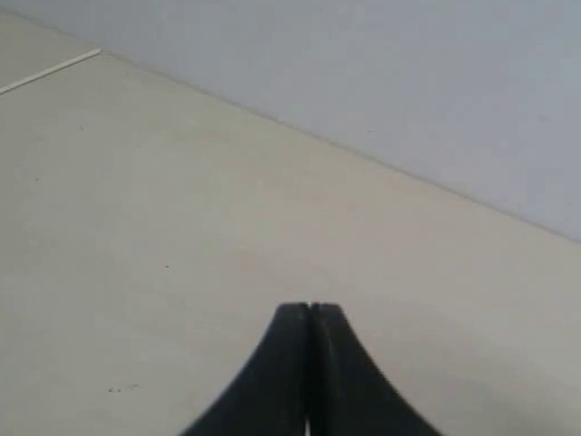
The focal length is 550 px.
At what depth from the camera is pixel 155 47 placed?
0.67m

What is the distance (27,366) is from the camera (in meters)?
0.32

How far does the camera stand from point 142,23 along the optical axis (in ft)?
2.15

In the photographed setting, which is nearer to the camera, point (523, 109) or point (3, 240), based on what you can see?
point (3, 240)

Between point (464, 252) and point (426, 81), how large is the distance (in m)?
0.19

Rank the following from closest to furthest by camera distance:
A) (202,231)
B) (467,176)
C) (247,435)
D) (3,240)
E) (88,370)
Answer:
(247,435)
(88,370)
(3,240)
(202,231)
(467,176)

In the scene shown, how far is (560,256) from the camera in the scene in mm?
616

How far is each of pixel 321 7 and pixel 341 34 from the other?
0.116ft

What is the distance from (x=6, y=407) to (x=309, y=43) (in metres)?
0.46

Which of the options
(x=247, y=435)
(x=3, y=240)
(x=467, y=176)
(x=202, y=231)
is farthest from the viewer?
(x=467, y=176)

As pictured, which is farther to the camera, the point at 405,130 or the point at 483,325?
the point at 405,130

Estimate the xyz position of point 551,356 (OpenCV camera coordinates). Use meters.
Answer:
(0.217, 0.115, 0.463)

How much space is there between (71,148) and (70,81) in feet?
0.45

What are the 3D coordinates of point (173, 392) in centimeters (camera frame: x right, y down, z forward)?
(-6.7, 10.1, 32.9)

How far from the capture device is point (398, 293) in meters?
0.47

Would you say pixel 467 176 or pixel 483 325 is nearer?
pixel 483 325

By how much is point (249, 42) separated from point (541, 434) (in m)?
0.48

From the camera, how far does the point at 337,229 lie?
52.0 centimetres

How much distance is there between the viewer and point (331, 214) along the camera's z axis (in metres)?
0.54

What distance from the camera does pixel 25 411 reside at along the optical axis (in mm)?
295

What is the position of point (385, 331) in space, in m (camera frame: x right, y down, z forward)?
(0.073, 0.086, 0.424)

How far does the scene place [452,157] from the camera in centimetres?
64.1

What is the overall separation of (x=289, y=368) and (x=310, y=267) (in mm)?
372
